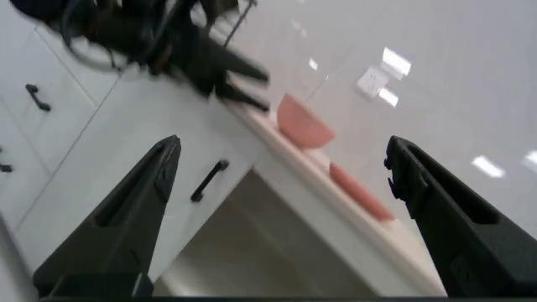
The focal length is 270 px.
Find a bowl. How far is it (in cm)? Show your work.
Position in the image: (303, 127)
Opposite edges: (279, 106), (321, 145)
Size in the image = √((321 - 279)² + (145 - 106)²) = 57 px
True size ≈ 12.5 cm
Distance from the camera = focal length × true size / size in the image = 270 × 12.5 / 57 = 59.2 cm
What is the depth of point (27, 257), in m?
0.75
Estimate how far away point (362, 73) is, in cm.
100.1
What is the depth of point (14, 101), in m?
0.85
